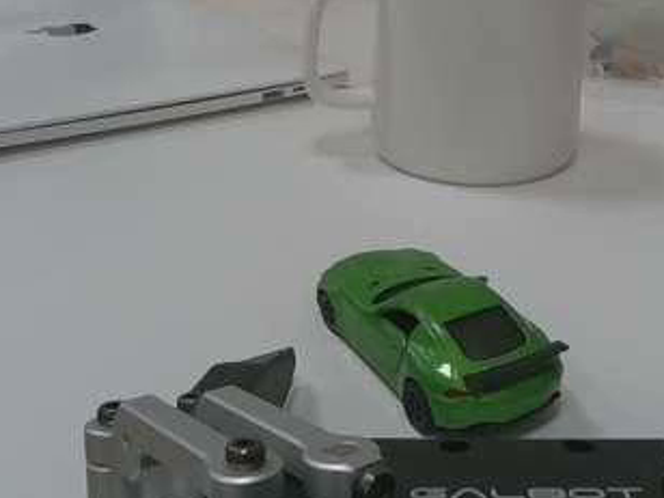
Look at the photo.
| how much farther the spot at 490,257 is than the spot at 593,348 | 5.0 centimetres |
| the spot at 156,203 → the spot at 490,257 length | 12.8 centimetres |
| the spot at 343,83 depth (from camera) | 45.3 centimetres |
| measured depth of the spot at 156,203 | 33.0 centimetres |
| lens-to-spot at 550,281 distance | 27.3 centimetres |
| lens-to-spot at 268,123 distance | 41.0 centimetres |
